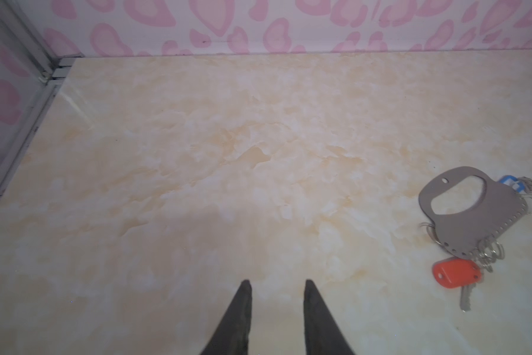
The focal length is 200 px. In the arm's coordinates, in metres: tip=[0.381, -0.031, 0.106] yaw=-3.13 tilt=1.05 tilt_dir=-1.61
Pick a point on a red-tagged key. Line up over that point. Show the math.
Red-tagged key: at (456, 272)
Going straight down, the gripper lands at: (264, 304)
Gap right in the image ≈ 0.195 m
Gap up in the image ≈ 0.024 m
Image right, in the arm's axes = (cos(yaw), sin(yaw)) = (cos(-3.13), sin(-3.13)) = (-1.000, -0.012)
Image up, in the arm's axes = (-sin(yaw), cos(yaw)) = (0.012, -1.000)
Move = gap right * image right + gap up * image up = 0.195 * (-1.000, -0.012) + 0.024 * (0.012, -1.000) = (-0.195, -0.026) m
Goal = tip + move = (0.381, -0.031) + (-0.195, -0.026) = (0.186, -0.057) m
Length of the move = sqrt((-0.195)^2 + (-0.026)^2) = 0.197 m
Already lined up (within 0.02 m)? 0.197 >= 0.02, so no
